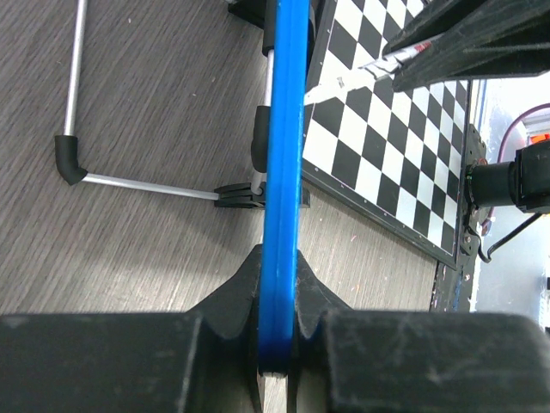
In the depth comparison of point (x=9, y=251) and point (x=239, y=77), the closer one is point (x=9, y=251).
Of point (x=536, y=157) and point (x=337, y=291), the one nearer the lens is point (x=337, y=291).
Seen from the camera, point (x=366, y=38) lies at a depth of 14.5 inches.
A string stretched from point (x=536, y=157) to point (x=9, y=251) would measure 21.1 inches.
